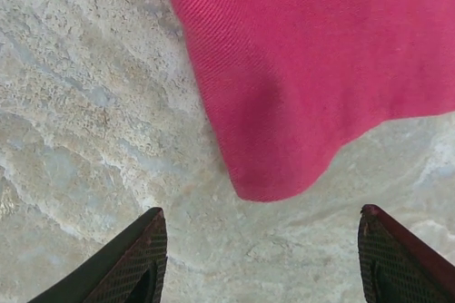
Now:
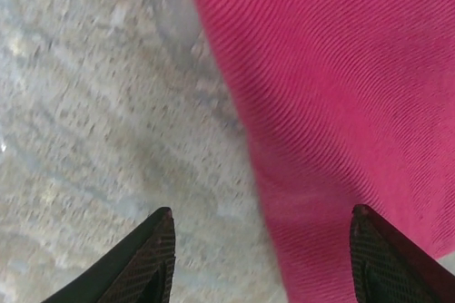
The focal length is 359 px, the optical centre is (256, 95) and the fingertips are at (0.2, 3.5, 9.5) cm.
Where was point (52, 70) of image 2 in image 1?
out of view
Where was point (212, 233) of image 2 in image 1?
[165, 123]
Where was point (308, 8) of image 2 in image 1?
out of view
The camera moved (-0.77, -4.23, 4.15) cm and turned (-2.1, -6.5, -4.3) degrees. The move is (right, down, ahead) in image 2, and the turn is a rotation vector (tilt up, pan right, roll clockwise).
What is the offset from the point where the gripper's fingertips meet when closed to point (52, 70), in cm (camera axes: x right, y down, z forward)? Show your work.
In image 1: out of view, so can't triangulate
Estimated depth ≈ 8.7 cm
Right of the camera = (x − centre x) × depth / focal length = (52 − 256) × 8.7 / 359 = -4.9 cm
Down from the camera = (y − centre y) × depth / focal length = (70 − 95) × 8.7 / 359 = -0.6 cm
From the fingertips = (right, down, depth) − fingertips = (-4.9, -0.6, 8.7) − (0.2, 3.5, 9.5) = (-5.1, -4.1, -0.8) cm
Between the fingers? no
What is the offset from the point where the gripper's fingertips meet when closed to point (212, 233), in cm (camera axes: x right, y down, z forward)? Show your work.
In image 1: (165, 123)
Lens distortion: small
Corrected for the turn = (165, 123) rotated by (2.1, 6.5, 4.3) degrees = (206, 104)
Shift in y = 104 − 233 = -129 px
Pixels from centre = 104 − 95 = 9 px
Depth = (focal length × move down − pixels from centre × move ahead) / shift = (359 × (-4.23) − 9 × 4.15) / (-129) = (-1518.57 − 37.35) / (-129) = -1555.92 / (-129) = 12.1 cm
Right of the camera = (x − centre x) × depth / focal length = (212 − 256) × 12.1 / 359 = -1.5 cm
Down from the camera = (y − centre y) × depth / focal length = (233 − 95) × 12.1 / 359 = 4.7 cm
From the fingertips = (right, down, depth) − fingertips = (-1.5, 4.7, 12.1) − (0.2, 3.5, 9.5) = (-1.7, 1.2, 2.6) cm
Between the fingers? no
